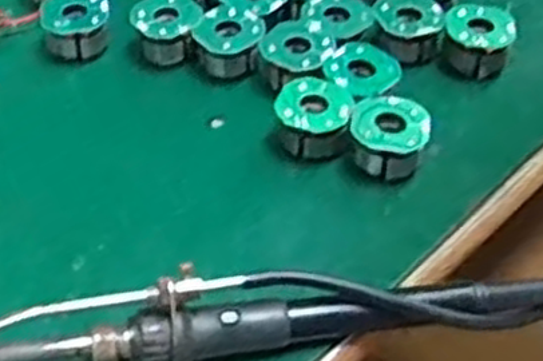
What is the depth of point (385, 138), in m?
0.36
